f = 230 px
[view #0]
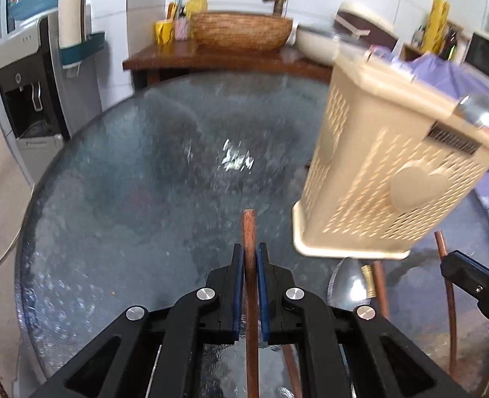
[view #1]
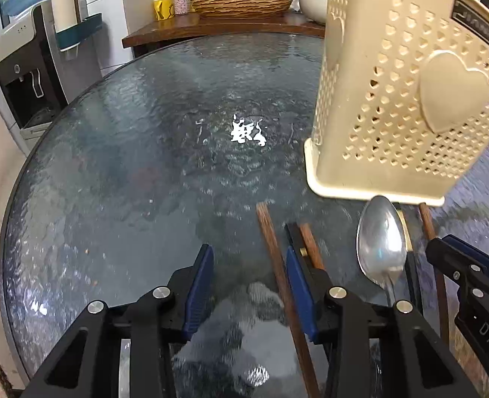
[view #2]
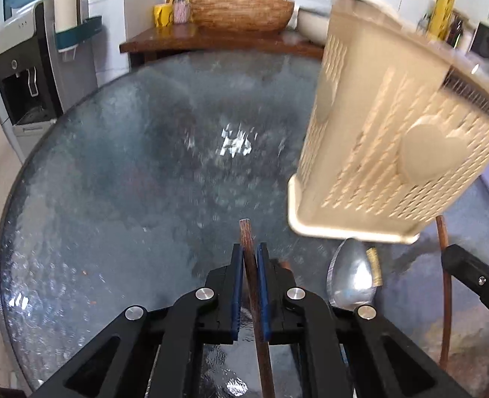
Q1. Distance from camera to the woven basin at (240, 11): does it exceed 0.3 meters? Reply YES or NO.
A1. YES.

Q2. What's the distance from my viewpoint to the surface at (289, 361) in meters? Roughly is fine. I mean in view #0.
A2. 0.13

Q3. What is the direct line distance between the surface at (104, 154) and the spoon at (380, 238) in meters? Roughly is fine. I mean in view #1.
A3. 0.23

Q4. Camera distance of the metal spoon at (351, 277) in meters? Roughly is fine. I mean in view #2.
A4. 0.13

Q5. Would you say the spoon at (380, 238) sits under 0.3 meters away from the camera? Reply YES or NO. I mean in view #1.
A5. YES.

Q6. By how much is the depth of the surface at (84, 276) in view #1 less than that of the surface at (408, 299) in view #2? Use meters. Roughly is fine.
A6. 0.02

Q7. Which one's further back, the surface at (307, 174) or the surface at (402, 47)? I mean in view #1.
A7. surface at (307, 174)

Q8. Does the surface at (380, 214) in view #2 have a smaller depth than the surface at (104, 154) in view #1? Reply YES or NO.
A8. YES.

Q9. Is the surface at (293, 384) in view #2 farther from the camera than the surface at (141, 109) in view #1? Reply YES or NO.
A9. NO.

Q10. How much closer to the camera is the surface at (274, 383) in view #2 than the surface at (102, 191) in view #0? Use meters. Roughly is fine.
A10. 0.12

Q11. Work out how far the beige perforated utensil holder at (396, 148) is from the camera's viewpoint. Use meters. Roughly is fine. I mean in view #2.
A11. 0.10

